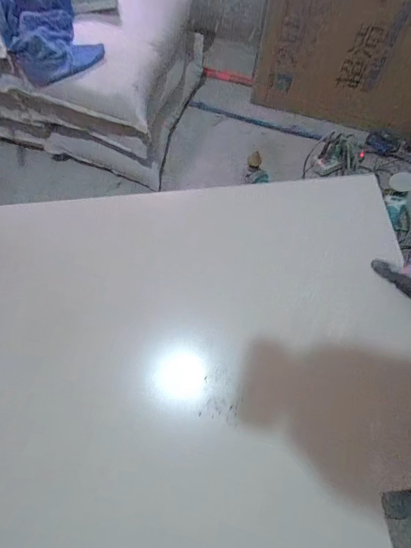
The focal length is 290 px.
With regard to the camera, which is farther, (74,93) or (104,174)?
(104,174)

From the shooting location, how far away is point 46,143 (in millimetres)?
988

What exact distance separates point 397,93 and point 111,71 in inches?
39.68

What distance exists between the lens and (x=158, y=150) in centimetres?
99.1

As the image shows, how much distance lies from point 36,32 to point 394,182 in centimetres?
104.7

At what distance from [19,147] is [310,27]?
102.9cm

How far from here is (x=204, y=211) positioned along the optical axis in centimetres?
60.0

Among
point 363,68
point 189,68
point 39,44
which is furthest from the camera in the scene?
point 189,68

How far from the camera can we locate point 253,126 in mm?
1147

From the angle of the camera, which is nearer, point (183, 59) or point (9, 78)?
point (9, 78)

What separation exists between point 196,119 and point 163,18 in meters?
0.296

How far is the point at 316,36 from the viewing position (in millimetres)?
995

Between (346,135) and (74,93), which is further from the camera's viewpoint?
(346,135)

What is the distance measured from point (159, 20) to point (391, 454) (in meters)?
1.288

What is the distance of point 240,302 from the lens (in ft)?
2.224

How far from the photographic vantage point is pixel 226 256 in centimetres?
64.8

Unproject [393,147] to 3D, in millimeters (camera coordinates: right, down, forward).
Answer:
(670, -445, 1052)

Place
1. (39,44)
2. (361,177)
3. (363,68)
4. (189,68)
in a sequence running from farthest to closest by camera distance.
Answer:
(189,68), (363,68), (39,44), (361,177)

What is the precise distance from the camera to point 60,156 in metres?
1.025

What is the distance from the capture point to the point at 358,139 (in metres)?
1.055

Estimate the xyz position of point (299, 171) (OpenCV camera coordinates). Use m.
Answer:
(0.336, -0.359, 1.057)

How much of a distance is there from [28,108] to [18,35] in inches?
6.97

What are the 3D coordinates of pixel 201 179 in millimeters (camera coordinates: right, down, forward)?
(-12, -339, 1086)
